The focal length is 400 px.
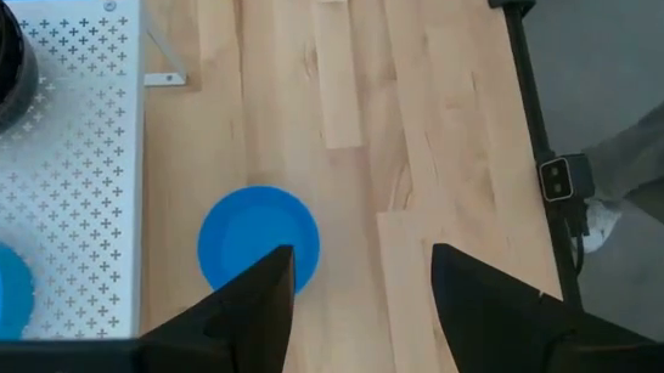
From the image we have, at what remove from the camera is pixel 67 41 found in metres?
0.324

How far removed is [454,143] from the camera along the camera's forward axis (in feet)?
1.532

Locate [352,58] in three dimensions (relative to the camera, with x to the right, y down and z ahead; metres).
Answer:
(0.024, -0.155, 0.484)

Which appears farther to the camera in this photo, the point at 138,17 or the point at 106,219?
the point at 138,17

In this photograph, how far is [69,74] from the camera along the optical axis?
1.044ft

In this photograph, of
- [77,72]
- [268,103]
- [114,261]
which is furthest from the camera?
[268,103]

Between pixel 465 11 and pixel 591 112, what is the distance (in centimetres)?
110.2

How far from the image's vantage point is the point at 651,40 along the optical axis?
140.9cm

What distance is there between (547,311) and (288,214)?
1.234 ft

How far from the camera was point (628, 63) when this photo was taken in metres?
1.385

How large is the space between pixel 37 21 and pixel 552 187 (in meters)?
0.519

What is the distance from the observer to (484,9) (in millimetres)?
507

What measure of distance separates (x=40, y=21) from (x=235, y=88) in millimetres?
192

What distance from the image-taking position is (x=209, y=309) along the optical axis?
6.8 centimetres

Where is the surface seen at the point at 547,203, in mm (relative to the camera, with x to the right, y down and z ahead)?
(247, 20, 449)

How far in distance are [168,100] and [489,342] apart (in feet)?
1.525

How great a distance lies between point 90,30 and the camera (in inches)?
12.86

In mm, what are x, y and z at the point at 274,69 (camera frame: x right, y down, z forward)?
(-70, -140, 476)

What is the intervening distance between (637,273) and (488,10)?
0.797 metres

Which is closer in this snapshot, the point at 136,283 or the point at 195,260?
the point at 136,283

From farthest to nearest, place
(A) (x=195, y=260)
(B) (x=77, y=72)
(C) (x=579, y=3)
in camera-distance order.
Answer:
(C) (x=579, y=3) → (A) (x=195, y=260) → (B) (x=77, y=72)

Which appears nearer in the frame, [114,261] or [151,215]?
[114,261]

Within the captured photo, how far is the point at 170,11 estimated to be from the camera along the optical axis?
48.5 cm
